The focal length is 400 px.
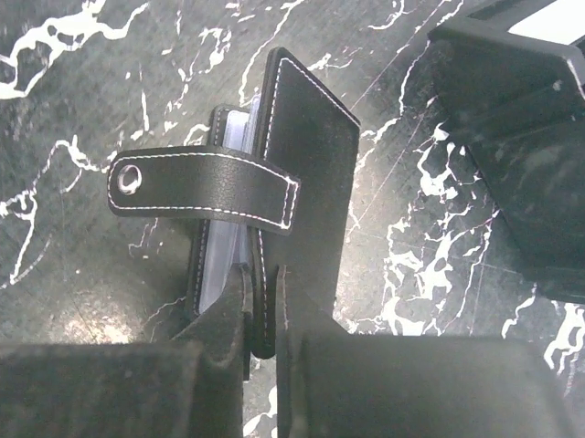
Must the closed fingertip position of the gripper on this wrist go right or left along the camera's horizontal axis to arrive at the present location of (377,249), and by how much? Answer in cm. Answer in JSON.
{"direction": "right", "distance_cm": 5.5}

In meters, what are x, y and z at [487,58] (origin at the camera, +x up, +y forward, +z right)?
(0.073, 0.185, 0.089)

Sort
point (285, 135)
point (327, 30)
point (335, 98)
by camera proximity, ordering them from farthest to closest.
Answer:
point (327, 30) → point (335, 98) → point (285, 135)

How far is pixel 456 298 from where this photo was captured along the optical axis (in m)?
0.229

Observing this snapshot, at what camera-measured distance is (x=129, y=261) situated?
0.177 m

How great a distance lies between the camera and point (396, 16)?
0.740 feet

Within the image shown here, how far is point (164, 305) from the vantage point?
0.181 meters

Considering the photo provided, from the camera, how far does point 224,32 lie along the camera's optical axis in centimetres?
19.6

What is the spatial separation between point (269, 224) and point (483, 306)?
16.9cm

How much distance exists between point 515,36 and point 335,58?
83 millimetres

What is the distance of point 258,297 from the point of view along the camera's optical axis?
12.0cm

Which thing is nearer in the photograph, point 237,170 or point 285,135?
point 237,170

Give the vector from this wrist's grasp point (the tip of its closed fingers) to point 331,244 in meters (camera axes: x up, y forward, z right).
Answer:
(0.010, 0.018, 0.026)

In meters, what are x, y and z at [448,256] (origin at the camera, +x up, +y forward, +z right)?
(-0.022, 0.228, 0.088)

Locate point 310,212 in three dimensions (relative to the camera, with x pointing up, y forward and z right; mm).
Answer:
(3, 153, 7)

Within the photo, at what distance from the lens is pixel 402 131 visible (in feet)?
0.733

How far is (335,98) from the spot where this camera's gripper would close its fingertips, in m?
0.075

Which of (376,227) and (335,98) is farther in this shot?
(376,227)

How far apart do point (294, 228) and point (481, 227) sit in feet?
0.467

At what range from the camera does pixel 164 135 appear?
0.606 ft

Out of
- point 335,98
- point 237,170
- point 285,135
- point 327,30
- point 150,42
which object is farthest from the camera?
point 327,30

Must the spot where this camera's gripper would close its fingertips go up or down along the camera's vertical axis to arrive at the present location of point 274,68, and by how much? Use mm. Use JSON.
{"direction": "up", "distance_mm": 71}

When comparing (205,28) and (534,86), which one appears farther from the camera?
(205,28)

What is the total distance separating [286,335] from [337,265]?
96 mm

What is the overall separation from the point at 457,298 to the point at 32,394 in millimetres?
232

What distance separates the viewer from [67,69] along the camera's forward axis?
6.82 inches

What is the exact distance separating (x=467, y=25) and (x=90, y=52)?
0.176m
